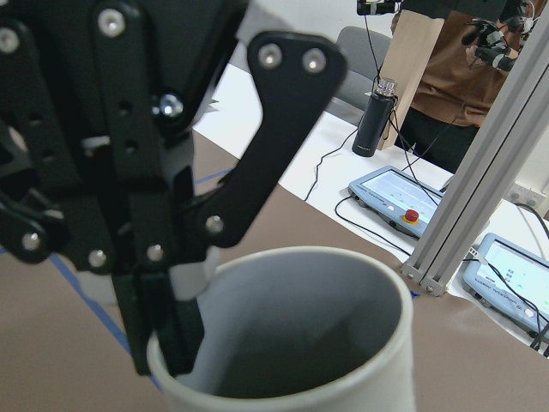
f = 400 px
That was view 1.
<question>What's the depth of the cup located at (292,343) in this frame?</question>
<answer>6.9 inches.</answer>
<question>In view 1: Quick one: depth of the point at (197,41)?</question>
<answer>3.9 inches.</answer>
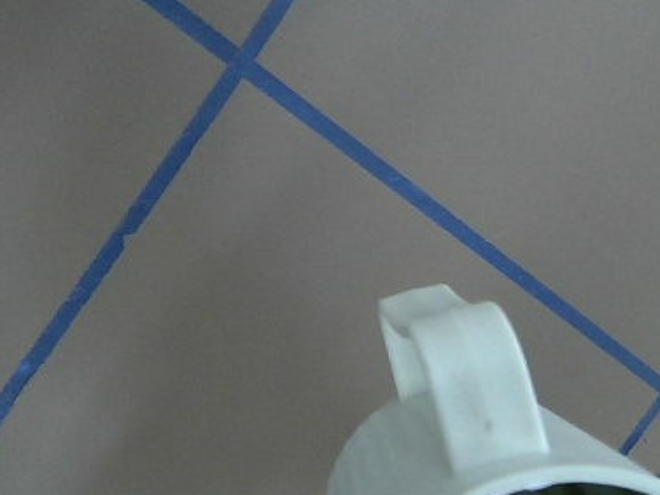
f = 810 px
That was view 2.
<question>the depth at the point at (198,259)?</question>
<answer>16.4 inches.</answer>
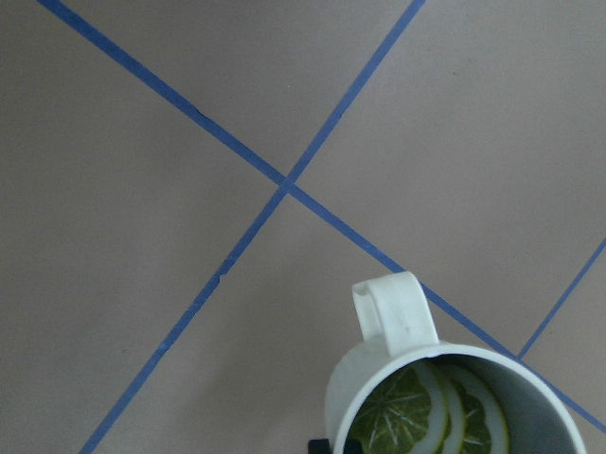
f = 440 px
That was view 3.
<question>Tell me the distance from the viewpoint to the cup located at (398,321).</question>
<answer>6.9 inches.</answer>
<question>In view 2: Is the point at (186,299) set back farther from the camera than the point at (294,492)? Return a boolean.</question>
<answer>False</answer>
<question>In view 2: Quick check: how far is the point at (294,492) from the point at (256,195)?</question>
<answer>7.3 inches.</answer>
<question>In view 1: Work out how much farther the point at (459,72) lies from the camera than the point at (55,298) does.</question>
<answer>36.6 inches.</answer>
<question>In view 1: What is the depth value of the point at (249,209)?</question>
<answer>4.3 inches.</answer>
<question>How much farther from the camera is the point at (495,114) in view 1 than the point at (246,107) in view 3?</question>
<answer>3.5 inches.</answer>
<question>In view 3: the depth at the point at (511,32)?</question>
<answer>17.3 inches.</answer>
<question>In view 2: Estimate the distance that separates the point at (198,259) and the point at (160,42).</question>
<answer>4.4 inches.</answer>
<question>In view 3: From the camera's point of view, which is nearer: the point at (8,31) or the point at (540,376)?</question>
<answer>The point at (8,31).</answer>
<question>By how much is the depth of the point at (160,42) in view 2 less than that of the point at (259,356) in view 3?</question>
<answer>2.2 inches.</answer>
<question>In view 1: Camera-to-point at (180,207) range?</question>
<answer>4.6 inches.</answer>
